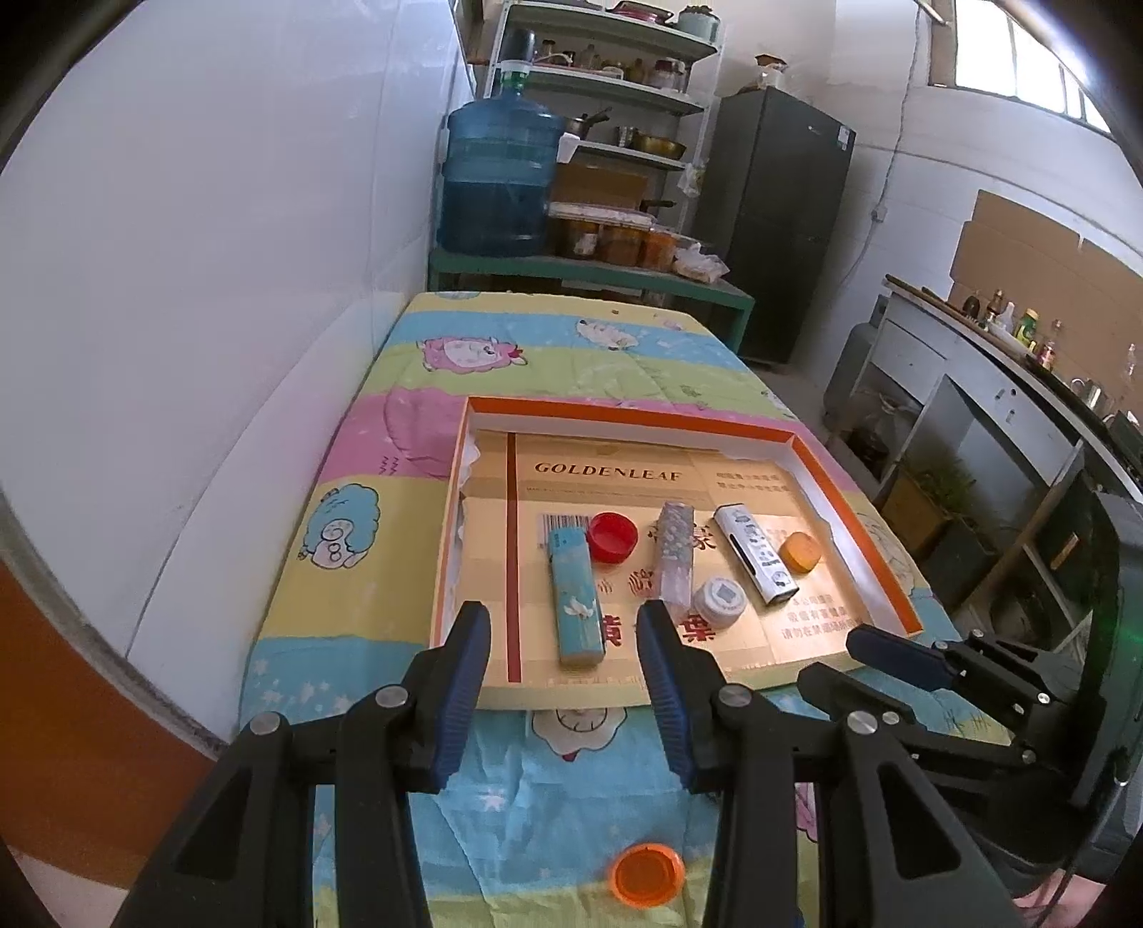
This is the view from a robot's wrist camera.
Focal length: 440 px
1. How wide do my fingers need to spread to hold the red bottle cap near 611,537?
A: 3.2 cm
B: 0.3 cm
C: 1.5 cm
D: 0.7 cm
A: 3.2 cm
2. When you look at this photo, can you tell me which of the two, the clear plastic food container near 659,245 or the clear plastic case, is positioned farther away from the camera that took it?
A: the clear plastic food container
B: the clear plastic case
A: the clear plastic food container
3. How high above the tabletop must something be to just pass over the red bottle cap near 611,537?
1.6 cm.
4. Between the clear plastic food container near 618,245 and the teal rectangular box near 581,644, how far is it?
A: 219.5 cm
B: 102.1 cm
B: 102.1 cm
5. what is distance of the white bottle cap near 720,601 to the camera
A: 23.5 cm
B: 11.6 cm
A: 23.5 cm
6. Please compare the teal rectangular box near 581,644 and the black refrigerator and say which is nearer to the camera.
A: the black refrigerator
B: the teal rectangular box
B: the teal rectangular box
